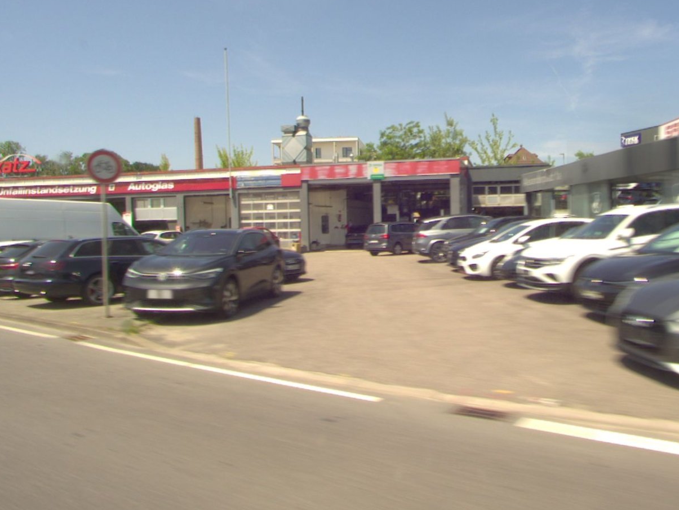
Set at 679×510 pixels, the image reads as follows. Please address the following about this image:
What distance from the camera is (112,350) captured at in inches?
327

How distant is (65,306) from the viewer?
12.6 m

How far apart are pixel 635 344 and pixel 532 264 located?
4901mm

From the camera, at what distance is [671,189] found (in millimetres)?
13549

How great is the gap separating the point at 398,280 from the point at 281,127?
34530 millimetres

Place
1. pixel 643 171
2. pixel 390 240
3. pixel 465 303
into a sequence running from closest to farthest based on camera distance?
pixel 465 303 < pixel 643 171 < pixel 390 240

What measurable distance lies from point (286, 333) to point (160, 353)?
6.04 feet

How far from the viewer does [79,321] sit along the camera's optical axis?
1013 cm

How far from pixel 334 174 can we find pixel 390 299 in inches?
867

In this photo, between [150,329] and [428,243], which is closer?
[150,329]

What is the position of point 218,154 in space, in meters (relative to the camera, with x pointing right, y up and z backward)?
(-12.07, 9.78, -57.78)

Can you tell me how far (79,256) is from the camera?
12.5m

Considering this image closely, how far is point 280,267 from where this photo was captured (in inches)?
541

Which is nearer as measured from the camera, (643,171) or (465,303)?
(465,303)

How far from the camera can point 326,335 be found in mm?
8524

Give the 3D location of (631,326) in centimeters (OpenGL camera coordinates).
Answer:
(301, -72, -543)

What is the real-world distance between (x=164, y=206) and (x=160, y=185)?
1.34m

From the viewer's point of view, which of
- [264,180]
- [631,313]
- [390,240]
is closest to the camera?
[631,313]

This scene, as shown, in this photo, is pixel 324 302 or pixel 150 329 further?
pixel 324 302

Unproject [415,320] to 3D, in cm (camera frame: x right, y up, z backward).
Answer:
(130, -107, -933)

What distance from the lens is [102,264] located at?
1273cm

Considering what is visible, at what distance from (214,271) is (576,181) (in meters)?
13.5

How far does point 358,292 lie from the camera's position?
45.1ft
